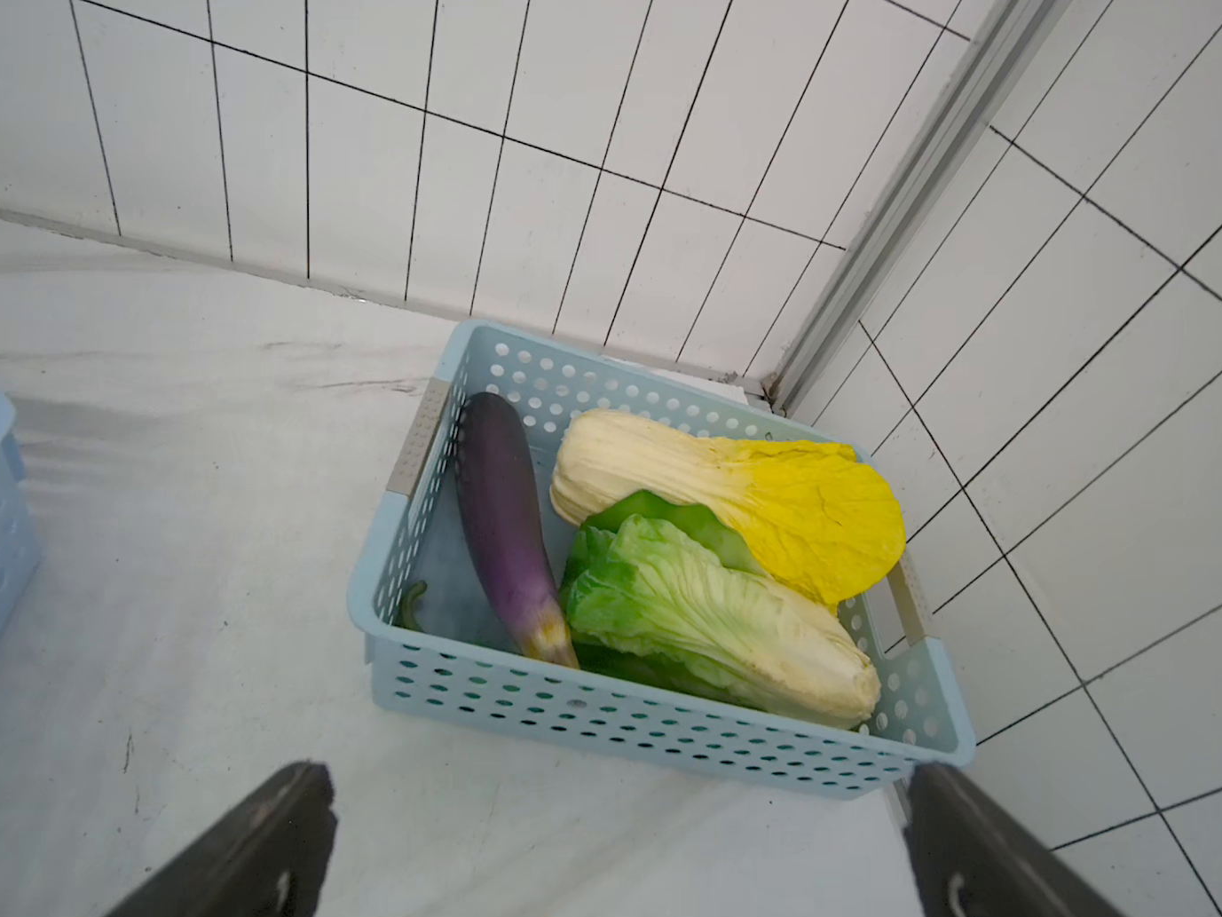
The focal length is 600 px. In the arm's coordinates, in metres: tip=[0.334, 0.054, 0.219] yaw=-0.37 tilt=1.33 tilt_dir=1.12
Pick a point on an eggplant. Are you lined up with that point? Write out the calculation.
Eggplant: at (492, 460)
Spot straight below the gripper: below the picture
Error right in the picture ≈ -0.032 m
Error up in the picture ≈ 0.219 m
Picture right, in the arm's axes = (cos(yaw), sin(yaw)) = (cos(-0.37), sin(-0.37)) = (0.932, -0.362)
Picture up, in the arm's axes = (-sin(yaw), cos(yaw)) = (0.362, 0.932)
Move = error right × picture right + error up × picture up = -0.032 × (0.932, -0.362) + 0.219 × (0.362, 0.932) = (0.049, 0.216) m
Goal = tip + move = (0.334, 0.054) + (0.049, 0.216) = (0.383, 0.270) m
Length of the move = √(0.049² + 0.216²) = 0.221 m
Lined up (within 0.02 m)? 0.221 ≥ 0.02, so no
